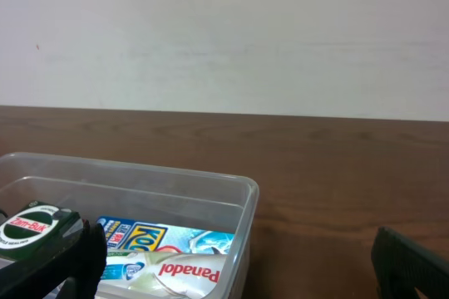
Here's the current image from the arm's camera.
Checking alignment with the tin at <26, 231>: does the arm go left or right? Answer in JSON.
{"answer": "left"}
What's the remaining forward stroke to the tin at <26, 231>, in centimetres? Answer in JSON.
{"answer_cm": 12.9}
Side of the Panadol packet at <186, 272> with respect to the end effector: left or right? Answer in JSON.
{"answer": "left"}
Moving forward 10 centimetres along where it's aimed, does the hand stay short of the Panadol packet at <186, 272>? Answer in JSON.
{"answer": false}
